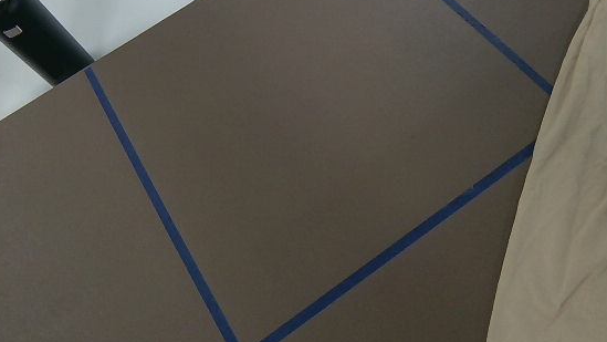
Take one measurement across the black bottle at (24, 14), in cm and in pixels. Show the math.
True size ≈ 6.3 cm
Endpoints: (0, 39), (38, 1)
Size in the image = √((38 - 0)² + (39 - 1)²) = 54 px
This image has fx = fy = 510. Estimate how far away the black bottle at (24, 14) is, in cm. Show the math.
Distance from the camera = focal length × true size / size in the image = 510 × 6.3 / 54 = 59.5 cm
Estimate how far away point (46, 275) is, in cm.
53.2
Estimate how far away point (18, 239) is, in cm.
55.6
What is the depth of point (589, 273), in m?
0.44
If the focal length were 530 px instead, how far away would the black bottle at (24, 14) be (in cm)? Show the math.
Distance from the camera = focal length × true size / size in the image = 530 × 6.3 / 54 = 61.8 cm
